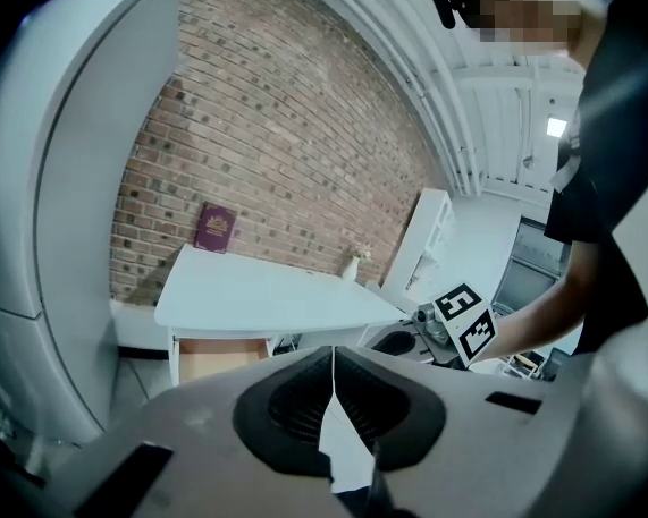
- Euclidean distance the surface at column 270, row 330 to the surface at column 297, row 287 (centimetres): 37.8
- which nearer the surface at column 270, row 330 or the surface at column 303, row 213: surface at column 270, row 330
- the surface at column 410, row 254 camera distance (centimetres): 163.7
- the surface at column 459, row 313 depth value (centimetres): 17.0
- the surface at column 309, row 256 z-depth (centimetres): 118.4
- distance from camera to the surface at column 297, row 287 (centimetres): 82.2
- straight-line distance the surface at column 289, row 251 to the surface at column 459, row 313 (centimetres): 99.4
